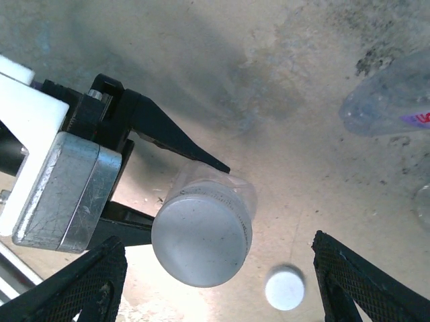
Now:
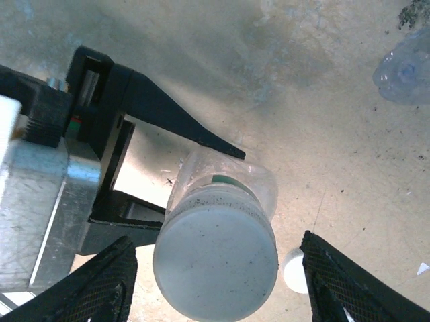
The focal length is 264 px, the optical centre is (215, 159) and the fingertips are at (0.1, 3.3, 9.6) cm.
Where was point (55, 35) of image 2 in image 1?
[66, 68]
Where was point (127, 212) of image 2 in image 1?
[125, 216]
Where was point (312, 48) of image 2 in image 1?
[287, 88]
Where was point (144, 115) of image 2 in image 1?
[147, 131]
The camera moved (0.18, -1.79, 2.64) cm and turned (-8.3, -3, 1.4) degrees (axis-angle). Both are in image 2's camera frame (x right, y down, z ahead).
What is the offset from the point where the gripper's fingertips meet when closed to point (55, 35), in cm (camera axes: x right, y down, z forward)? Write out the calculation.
In image 1: (66, 68)
Lens distortion: small
With the camera's turn undone = (66, 68) rotated by (8.3, 3, -1.4) degrees = (73, 30)
Shift in x = 73 − 55 = 18 px
Pixels from centre = 73 − 215 = -142 px
Depth = (focal length × move right − pixels from centre × move ahead) ÷ shift = (264 × 0.18 − (-142) × 2.64) ÷ 18 = (47.52 − (-374.88)) ÷ 18 = 422.4 ÷ 18 = 23.5 cm
Right of the camera ≈ -14.4 cm
Down from the camera ≈ -11.1 cm
From the fingertips = (right, down, depth) − fingertips = (-14.4, -11.1, 23.5) − (0.1, 3.3, 9.6) = (-14.5, -14.4, 13.9) cm
Between the fingers? no
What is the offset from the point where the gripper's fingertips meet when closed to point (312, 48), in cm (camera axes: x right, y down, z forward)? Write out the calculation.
In image 1: (287, 88)
Lens distortion: small
With the camera's turn undone = (287, 88) rotated by (8.3, 3, -1.4) degrees = (304, 41)
Shift in x = 304 − 312 = -8 px, too small to triangulate
Estimated depth ≈ 22.7 cm
Right of the camera ≈ 8.5 cm
Down from the camera ≈ -9.6 cm
From the fingertips = (right, down, depth) − fingertips = (8.5, -9.6, 22.7) − (0.1, 3.3, 9.6) = (8.4, -12.9, 13.1) cm
Between the fingers? no
